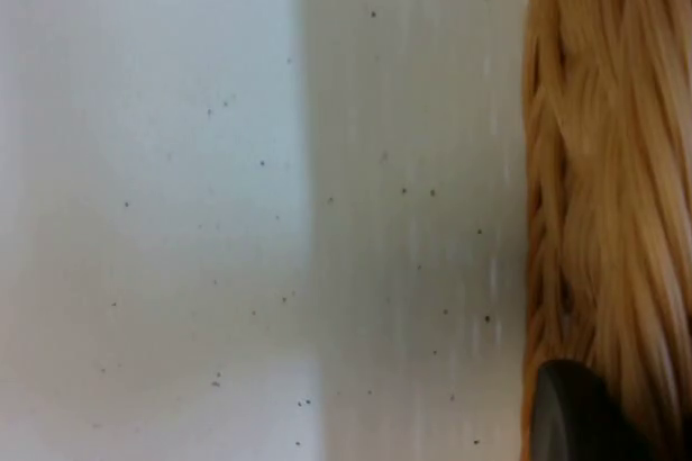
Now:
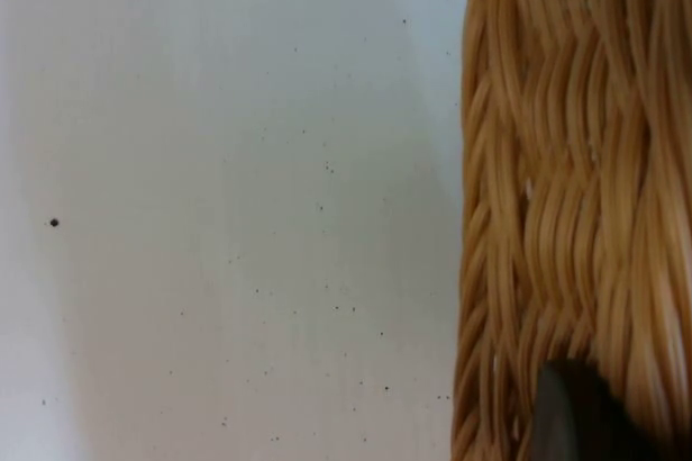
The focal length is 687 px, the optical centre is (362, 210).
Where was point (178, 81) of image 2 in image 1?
out of view
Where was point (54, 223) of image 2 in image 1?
out of view
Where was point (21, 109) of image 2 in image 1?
out of view
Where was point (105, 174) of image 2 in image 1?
out of view
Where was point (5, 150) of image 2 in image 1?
out of view
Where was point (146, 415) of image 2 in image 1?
[76, 374]
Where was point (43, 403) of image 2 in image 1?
out of view
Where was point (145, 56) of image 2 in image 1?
out of view
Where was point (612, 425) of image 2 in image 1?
on the gripper
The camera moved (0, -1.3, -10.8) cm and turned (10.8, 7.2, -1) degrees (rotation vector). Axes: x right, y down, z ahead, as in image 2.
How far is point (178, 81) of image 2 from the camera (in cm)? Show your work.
Same point in image 1: out of view, so can't triangulate
Depth ≈ 23.2 cm
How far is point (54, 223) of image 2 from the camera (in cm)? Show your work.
Same point in image 1: out of view, so can't triangulate
Depth ≈ 21.4 cm
